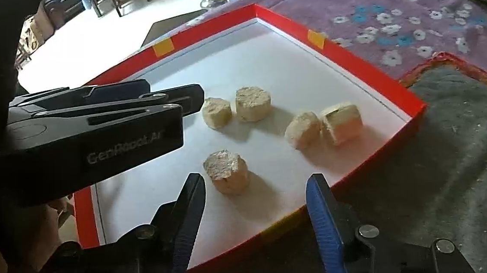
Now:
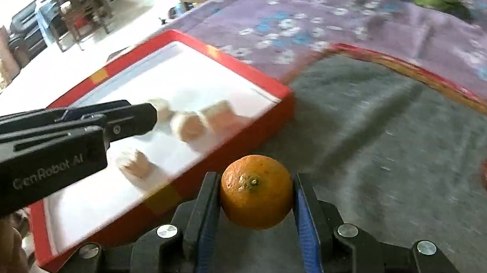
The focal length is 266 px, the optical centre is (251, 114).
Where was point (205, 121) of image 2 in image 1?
[331, 129]
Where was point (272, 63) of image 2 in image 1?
[379, 63]
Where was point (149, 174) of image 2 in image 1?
[250, 187]
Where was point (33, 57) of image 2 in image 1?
[68, 19]
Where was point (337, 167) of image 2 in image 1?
[459, 196]
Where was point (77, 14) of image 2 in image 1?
out of view
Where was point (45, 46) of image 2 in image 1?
[82, 9]
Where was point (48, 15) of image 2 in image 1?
out of view
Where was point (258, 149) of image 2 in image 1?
[382, 168]
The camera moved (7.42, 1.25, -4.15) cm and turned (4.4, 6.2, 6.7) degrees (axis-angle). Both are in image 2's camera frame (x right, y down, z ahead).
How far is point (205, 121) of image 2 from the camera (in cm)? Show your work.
Match in image 1: (331, 129)
Lens distortion: small
Corrected for the turn = (331, 129) rotated by (-4.4, -6.2, -6.7) degrees = (303, 141)
Disparity in x = 303 - 205 = 98 px
Pixels from centre = 303 - 251 = 52 px
Depth = (focal length · move right - pixels from centre · move ahead) / disparity = (266 · 7.42 - 52 · (-4.15)) / 98 = (1973.72 - (-215.8)) / 98 = 2189.52 / 98 = 22.3 cm
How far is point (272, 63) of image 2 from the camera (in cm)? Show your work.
Match in image 1: (379, 63)
Lens distortion: too large to triangulate
Estimated depth ≈ 30.8 cm
